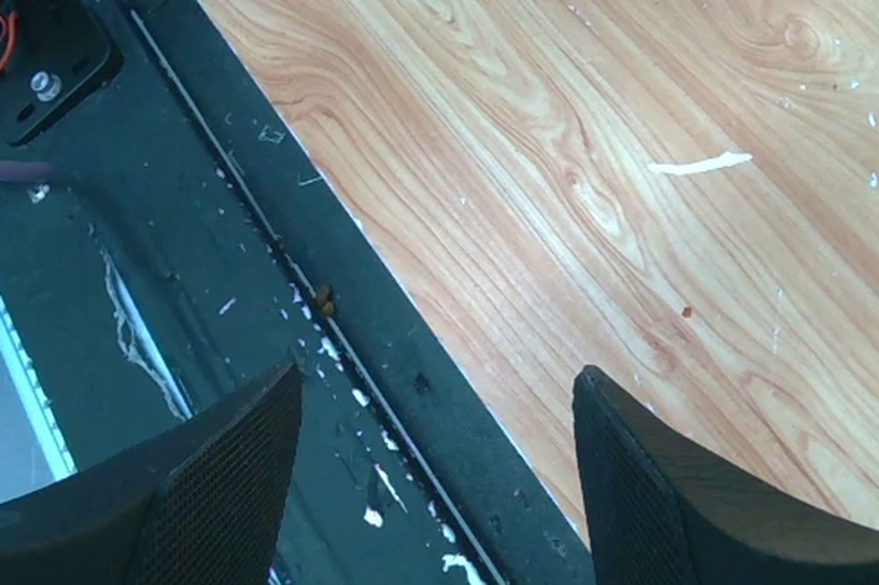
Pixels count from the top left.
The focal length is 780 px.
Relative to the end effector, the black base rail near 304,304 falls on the left.
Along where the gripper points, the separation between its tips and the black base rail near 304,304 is 11 centimeters.
